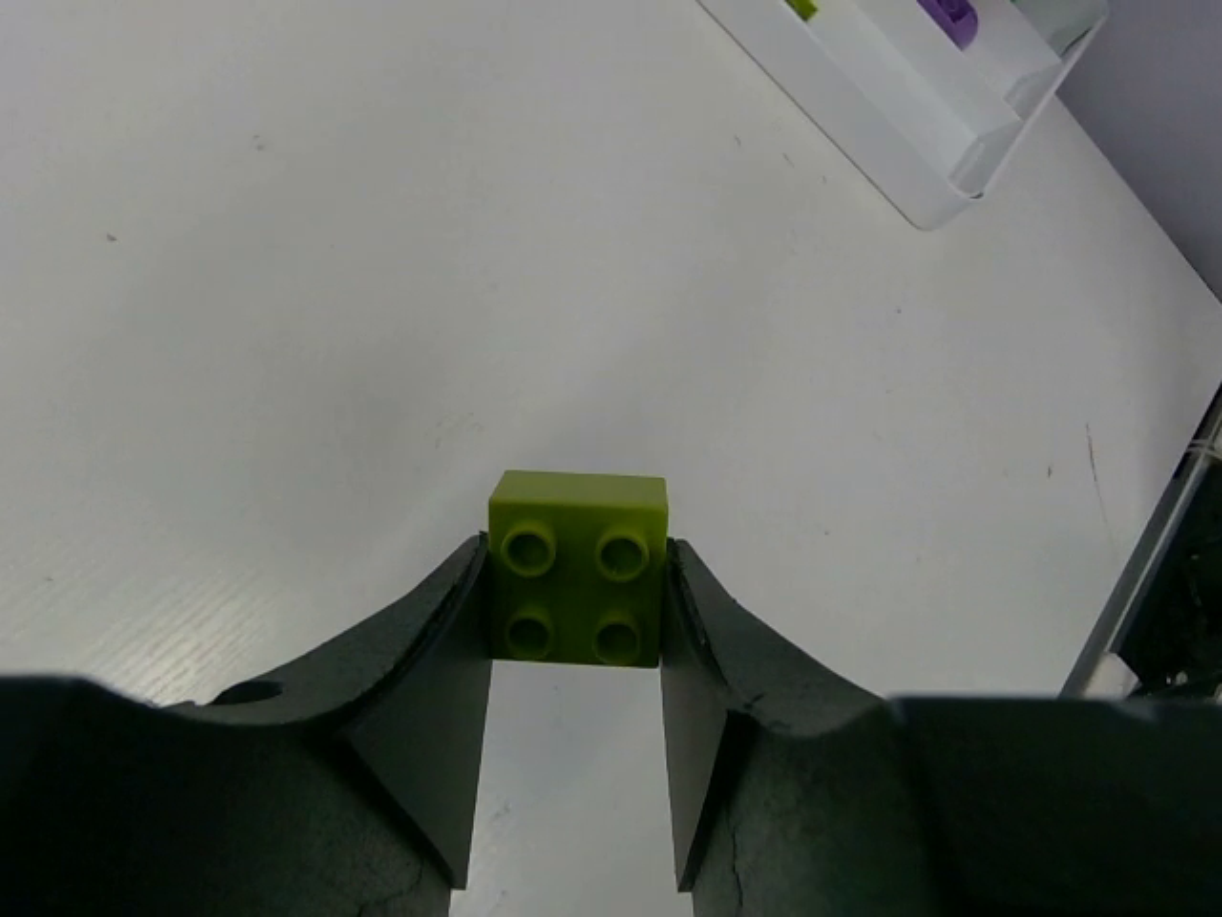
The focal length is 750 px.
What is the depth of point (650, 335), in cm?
41.9
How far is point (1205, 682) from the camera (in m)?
0.505
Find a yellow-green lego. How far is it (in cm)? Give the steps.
Pixel: (579, 518)
Edges: (569, 664), (581, 475)
Span in pixels = √((581 − 569)² + (664 − 475)²) = 189 px
Real span ≈ 3.5 cm
Depth = focal length × real span ÷ span in pixels = 750 × 3.5 ÷ 189 = 13.9 cm
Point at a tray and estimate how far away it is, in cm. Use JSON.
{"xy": [900, 136], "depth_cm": 46.6}
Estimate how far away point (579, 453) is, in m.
0.391
